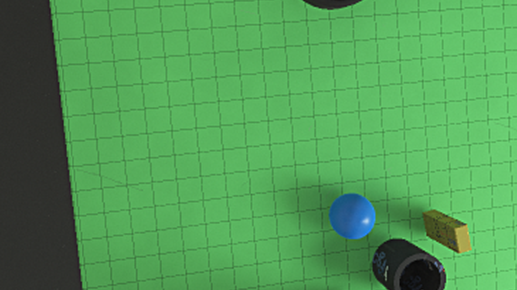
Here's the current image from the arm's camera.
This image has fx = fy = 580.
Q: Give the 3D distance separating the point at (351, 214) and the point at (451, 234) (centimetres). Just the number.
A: 9
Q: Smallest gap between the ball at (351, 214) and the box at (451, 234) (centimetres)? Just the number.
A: 6
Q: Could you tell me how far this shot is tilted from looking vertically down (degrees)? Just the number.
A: 14
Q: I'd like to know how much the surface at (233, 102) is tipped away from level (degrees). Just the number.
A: 0
